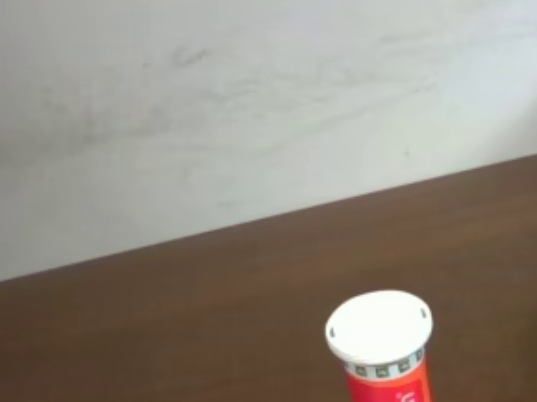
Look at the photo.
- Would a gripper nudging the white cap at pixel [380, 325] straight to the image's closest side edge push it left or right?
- Right.
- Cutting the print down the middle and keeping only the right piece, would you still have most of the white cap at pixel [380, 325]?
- Yes.
